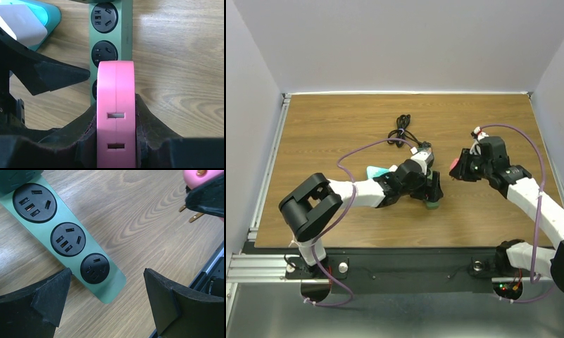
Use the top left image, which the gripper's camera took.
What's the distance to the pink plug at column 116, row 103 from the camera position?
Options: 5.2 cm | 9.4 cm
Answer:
9.4 cm
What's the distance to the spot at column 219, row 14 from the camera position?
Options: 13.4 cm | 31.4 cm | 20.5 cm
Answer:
20.5 cm
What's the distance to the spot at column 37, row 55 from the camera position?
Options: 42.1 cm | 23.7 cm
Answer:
23.7 cm
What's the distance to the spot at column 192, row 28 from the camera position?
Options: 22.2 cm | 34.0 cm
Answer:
22.2 cm
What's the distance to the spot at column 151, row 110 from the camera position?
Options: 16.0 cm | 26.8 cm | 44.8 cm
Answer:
26.8 cm
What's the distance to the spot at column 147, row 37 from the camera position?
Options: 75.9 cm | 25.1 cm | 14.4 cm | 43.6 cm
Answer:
25.1 cm
